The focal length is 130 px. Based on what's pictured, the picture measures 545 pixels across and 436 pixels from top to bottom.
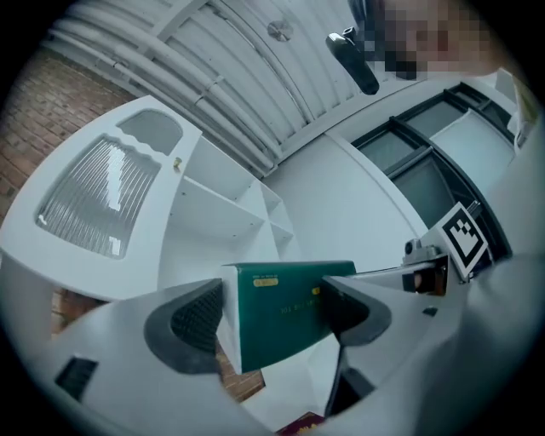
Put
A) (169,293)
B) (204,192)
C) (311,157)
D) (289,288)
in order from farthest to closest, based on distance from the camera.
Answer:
(311,157) > (204,192) > (289,288) > (169,293)

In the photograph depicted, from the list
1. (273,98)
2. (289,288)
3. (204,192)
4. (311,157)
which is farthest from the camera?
(311,157)

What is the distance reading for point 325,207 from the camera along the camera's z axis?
1.11 m

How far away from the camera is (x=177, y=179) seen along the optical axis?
286 millimetres

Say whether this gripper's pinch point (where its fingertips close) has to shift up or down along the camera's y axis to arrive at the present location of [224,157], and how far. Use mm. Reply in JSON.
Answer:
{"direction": "up", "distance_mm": 355}

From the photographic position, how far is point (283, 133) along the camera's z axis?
1382 mm

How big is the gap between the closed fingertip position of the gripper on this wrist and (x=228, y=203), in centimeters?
39.0

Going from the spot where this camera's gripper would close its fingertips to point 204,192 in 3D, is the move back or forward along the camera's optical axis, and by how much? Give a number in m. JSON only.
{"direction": "forward", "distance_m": 0.265}

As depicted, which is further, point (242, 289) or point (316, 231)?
point (316, 231)

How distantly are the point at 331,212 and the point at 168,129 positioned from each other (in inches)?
46.50

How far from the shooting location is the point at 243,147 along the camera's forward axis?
3.696ft

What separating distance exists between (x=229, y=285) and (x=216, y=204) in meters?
0.41

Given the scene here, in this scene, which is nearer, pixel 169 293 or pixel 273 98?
pixel 169 293

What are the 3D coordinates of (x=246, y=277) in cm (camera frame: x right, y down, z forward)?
(-1.5, 3.4, 6.8)

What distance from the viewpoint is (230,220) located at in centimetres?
51.7

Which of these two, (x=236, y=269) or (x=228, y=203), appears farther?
(x=228, y=203)

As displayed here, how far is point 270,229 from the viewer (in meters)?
0.59

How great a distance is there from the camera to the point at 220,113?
0.85m

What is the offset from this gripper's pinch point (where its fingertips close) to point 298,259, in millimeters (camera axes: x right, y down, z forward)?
(141, 196, 631)

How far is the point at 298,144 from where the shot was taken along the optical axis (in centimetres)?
138.0

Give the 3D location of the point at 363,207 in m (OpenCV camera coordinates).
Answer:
(0.733, -0.086, 0.925)

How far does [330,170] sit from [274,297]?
1.38 metres

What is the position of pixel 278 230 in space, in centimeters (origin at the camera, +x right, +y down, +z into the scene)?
(3.0, 7.0, 70.6)

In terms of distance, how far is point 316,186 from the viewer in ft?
4.05

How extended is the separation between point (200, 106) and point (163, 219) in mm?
1010

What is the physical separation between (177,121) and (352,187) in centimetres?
127.7

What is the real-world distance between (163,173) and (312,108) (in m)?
1.78
